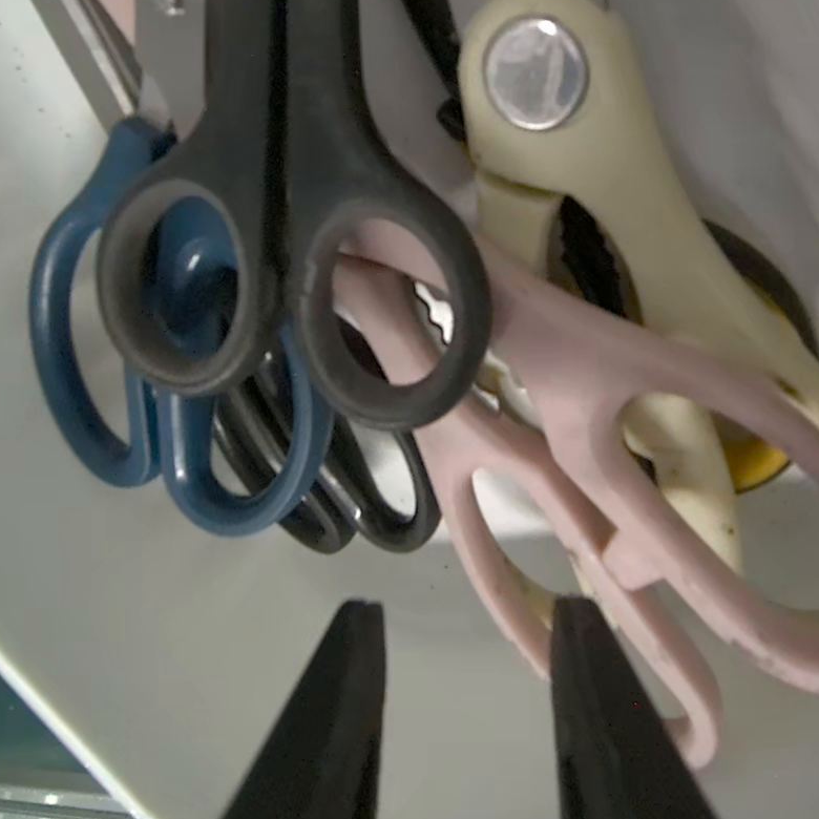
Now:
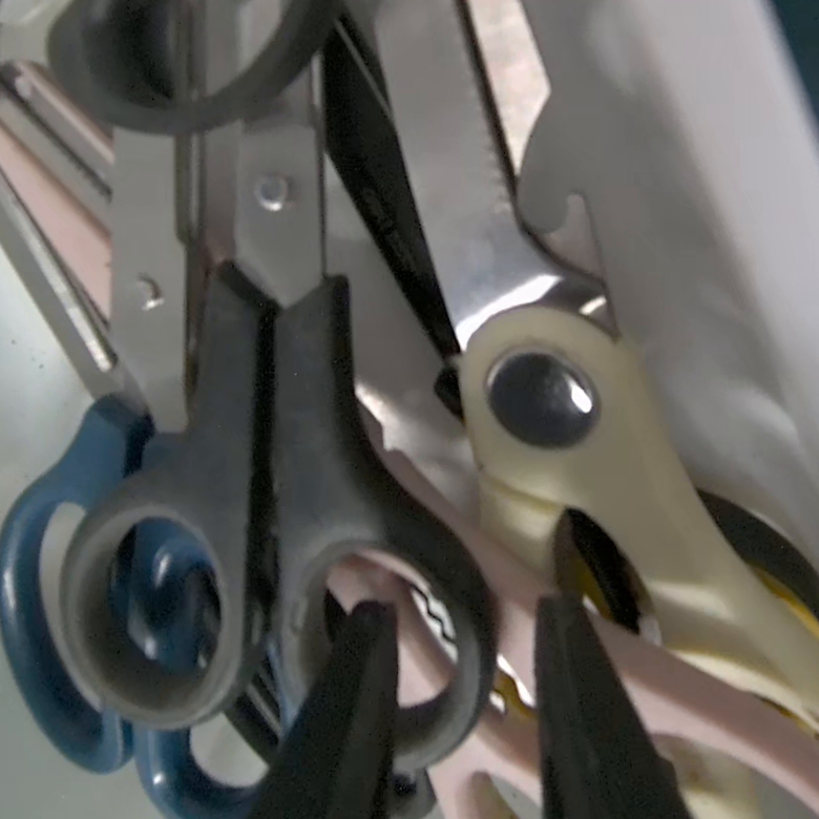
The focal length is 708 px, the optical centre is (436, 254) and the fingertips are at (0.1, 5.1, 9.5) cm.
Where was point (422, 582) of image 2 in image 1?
[422, 259]
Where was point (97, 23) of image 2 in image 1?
out of view
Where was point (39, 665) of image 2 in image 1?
[69, 391]
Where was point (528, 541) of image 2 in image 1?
[523, 241]
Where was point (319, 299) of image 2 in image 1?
out of view
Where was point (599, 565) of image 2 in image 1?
[585, 279]
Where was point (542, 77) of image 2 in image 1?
out of view
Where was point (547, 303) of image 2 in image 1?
out of view
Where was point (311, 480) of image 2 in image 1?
[319, 143]
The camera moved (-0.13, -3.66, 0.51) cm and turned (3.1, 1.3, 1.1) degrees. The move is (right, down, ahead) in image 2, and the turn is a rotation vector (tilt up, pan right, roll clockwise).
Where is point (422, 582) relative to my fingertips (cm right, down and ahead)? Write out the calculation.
In image 1: (422, 259)
Lens distortion: small
With the camera's turn undone = (422, 259) rotated by (-3.1, -1.3, -1.1) degrees = (406, 298)
Parallax in y = 298 − 582 = -284 px
Pixels from centre = 298 − 254 = 44 px
Depth = (focal length × move down − pixels from centre × move ahead) ÷ parallax = (708 × (-3.66) − 44 × 0.51) ÷ (-284) = (-2591.28 − 22.44) ÷ (-284) = -2613.72 ÷ (-284) = 9.2 cm
Right of the camera ≈ -0.2 cm
Down from the camera ≈ 4.0 cm
From the fingertips = (right, down, depth) − fingertips = (-0.2, 4.0, 9.2) − (0.1, 5.1, 9.5) = (-0.3, -1.1, -0.3) cm
Between the fingers? maybe
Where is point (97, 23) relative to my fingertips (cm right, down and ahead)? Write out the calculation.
In image 1: out of view, so can't triangulate
Depth by eye ≈ 9.3 cm
Right of the camera ≈ -4.5 cm
Down from the camera ≈ -2.9 cm
From the fingertips = (right, down, depth) − fingertips = (-4.5, -2.9, 9.3) − (0.1, 5.1, 9.5) = (-4.6, -8.0, -0.2) cm
Between the fingers? no
